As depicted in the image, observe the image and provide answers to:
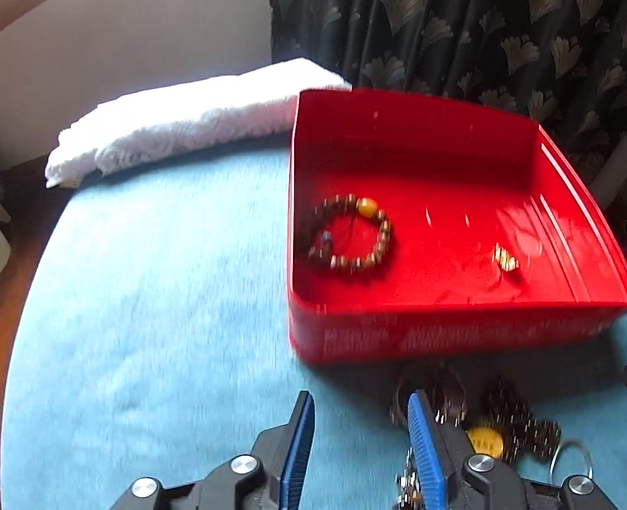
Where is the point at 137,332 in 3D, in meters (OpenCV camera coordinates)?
(-0.124, 0.048, 0.209)

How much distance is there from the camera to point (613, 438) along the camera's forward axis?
0.503 ft

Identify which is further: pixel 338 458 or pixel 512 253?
pixel 512 253

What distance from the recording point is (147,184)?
0.301 meters

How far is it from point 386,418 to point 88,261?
26.6cm

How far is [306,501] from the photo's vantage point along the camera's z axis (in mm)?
149

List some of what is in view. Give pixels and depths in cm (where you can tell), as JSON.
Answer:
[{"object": "dark patterned curtain", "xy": [472, 18]}, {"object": "small gold pendant", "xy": [505, 258], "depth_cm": 24.9}, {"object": "red tray", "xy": [450, 334], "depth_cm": 17.0}, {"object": "folded white lace cloth", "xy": [184, 123]}, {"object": "brown bead bracelet", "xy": [353, 237]}, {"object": "tablecloth", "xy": [140, 323], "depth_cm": 21.4}]

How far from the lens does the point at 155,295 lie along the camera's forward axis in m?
0.228

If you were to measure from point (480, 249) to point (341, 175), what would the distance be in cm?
13.9

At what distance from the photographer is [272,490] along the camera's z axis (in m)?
0.064

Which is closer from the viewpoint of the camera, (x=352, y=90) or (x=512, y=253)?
(x=512, y=253)

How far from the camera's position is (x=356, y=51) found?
726mm

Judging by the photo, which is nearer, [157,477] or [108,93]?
[157,477]

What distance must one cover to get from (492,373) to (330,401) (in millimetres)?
111

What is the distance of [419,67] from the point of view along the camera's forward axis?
2.520 ft

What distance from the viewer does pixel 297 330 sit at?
17.3cm

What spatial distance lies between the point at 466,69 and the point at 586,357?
0.834 m

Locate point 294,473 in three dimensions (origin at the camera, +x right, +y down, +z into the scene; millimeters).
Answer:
(-6, 53, 72)
